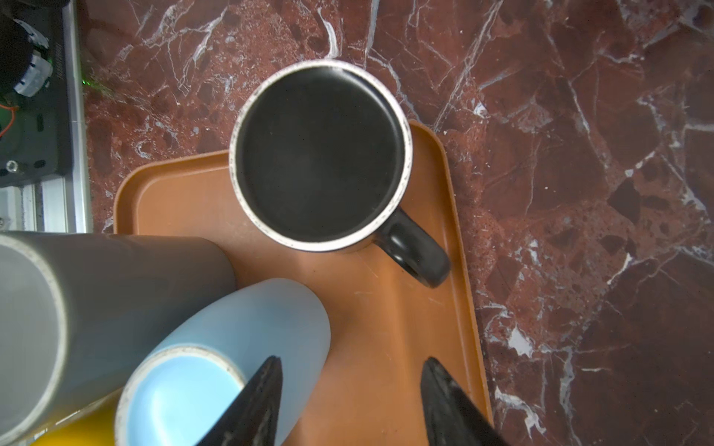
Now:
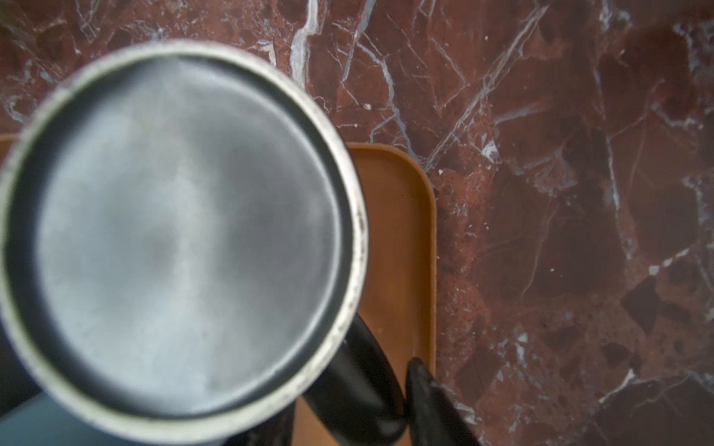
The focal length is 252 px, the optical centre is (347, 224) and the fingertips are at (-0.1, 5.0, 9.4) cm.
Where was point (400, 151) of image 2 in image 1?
[414, 122]
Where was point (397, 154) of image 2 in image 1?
[412, 124]
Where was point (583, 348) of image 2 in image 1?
[584, 243]
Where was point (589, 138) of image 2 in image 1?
[554, 85]
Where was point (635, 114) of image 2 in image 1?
[587, 60]
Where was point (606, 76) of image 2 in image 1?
[558, 38]
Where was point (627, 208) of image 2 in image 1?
[596, 130]
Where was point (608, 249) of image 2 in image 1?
[588, 164]
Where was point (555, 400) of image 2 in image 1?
[570, 288]
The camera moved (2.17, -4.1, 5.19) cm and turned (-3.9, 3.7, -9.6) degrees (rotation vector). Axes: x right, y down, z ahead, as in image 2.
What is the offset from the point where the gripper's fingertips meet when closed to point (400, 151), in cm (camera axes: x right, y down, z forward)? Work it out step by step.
Match in image 1: (414, 122)
Lens distortion: small, but non-square pixels can throw off triangulation
Depth ≈ 13.9 cm
Right of the camera ≈ 2.9 cm
Down from the camera ≈ -3.8 cm
Offset = (right, down, depth) − fingertips = (2.9, -3.8, 13.9) − (-0.1, 5.0, 9.4) = (3.0, -8.8, 4.5) cm
Between the fingers? no
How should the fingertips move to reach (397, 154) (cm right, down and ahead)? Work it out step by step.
Match in image 1: (412, 124)
Lens distortion: small, but non-square pixels can throw off triangulation
Depth ≈ 13.9 cm
Right of the camera ≈ 2.7 cm
Down from the camera ≈ -3.6 cm
Offset = (right, down, depth) − fingertips = (2.7, -3.6, 13.9) − (-0.1, 5.0, 9.4) = (2.8, -8.6, 4.5) cm
Between the fingers? no
